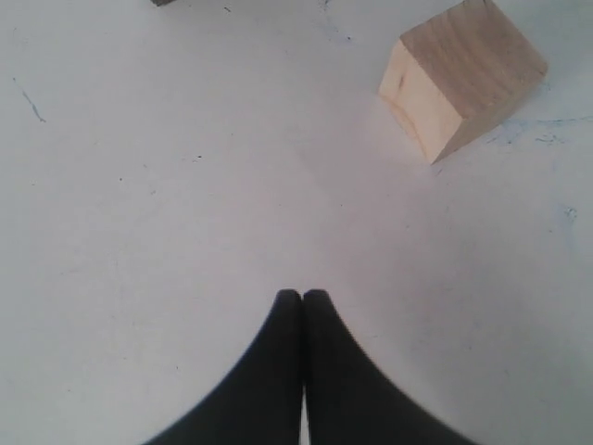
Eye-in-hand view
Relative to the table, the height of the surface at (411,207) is 0.0 inches.
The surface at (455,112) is 2.4 inches above the table.
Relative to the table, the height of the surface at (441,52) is 2.4 inches.
